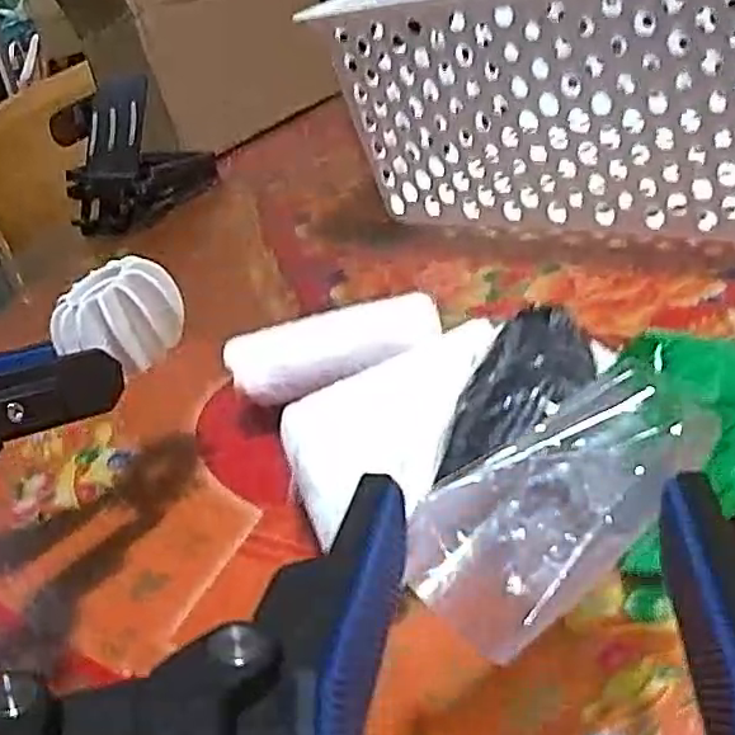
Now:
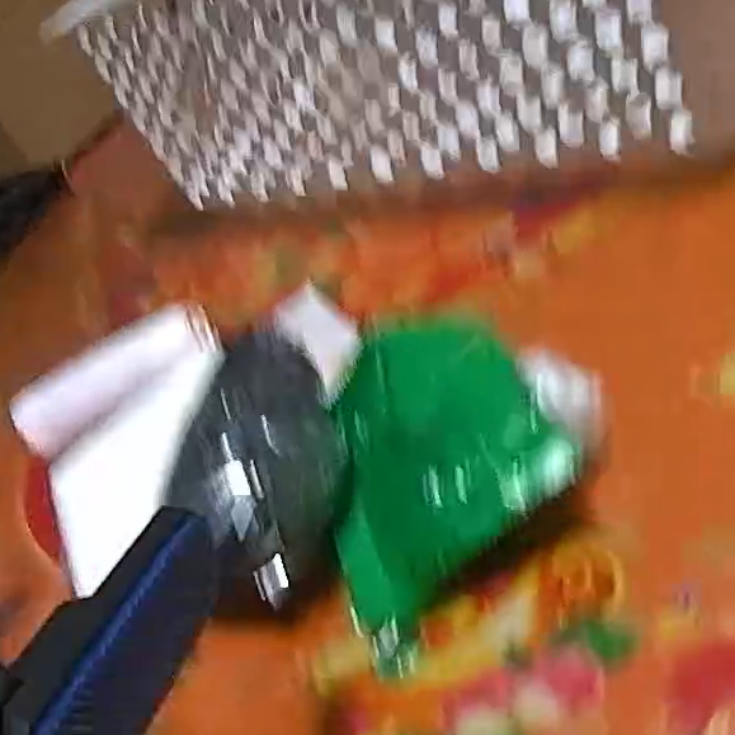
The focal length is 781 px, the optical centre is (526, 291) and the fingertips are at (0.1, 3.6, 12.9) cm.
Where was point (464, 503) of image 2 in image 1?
out of view
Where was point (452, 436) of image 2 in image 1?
out of view
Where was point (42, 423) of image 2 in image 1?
[272, 371]
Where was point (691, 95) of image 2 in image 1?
out of view
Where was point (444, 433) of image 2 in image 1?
[733, 417]
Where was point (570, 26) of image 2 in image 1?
out of view
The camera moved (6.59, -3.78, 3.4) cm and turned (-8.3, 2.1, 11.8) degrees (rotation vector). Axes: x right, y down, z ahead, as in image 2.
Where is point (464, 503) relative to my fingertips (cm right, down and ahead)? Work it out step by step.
In image 1: out of view, so can't triangulate
Estimated depth ≈ 15.8 cm
Right of the camera = (x - centre x) * depth / focal length = (464 - 526) * 15.8 / 781 = -1.3 cm
Down from the camera = (y - centre y) * depth / focal length = (503 - 291) * 15.8 / 781 = 4.3 cm
From the fingertips = (right, down, depth) - fingertips = (-1.3, 4.3, 15.8) - (0.1, 3.6, 12.9) = (-1.4, 0.7, 2.9) cm
Between the fingers? no
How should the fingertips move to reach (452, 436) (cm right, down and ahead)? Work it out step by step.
In image 1: out of view, so can't triangulate
Estimated depth ≈ 16.6 cm
Right of the camera = (x - centre x) * depth / focal length = (452 - 526) * 16.6 / 781 = -1.6 cm
Down from the camera = (y - centre y) * depth / focal length = (436 - 291) * 16.6 / 781 = 3.1 cm
From the fingertips = (right, down, depth) - fingertips = (-1.6, 3.1, 16.6) - (0.1, 3.6, 12.9) = (-1.7, -0.5, 3.7) cm
Between the fingers? no
